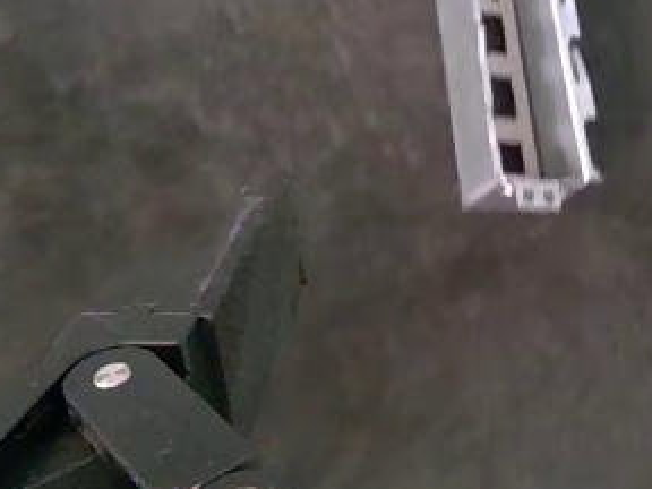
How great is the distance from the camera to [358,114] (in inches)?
10.24

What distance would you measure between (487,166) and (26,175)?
10.7 cm

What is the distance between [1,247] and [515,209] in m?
0.122

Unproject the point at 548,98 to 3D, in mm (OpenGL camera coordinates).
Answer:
(61, 40, -262)

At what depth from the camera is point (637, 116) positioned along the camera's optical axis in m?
0.291

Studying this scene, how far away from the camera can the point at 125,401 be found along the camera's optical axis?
110 mm

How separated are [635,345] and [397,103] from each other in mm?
94

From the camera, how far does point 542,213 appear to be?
0.268 m

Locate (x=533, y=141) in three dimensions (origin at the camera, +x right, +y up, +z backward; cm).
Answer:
(5.6, 2.8, -26.3)

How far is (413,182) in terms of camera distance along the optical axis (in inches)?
10.20

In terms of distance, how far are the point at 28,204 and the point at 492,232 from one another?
0.111m

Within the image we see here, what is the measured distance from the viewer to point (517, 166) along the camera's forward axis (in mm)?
264

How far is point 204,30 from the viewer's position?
0.252 metres

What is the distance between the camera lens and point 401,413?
0.239 m

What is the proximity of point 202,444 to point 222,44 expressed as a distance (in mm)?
167

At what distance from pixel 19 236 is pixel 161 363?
0.371 ft

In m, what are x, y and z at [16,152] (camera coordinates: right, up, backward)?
(-0.064, 0.020, -0.230)

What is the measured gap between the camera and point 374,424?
0.236 metres
